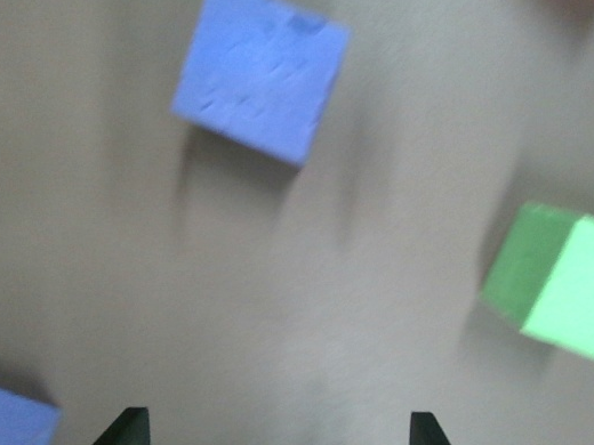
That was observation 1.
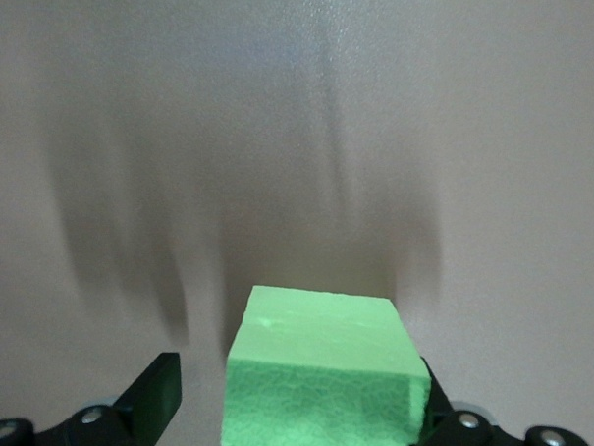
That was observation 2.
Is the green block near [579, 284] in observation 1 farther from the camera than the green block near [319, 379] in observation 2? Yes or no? Yes.
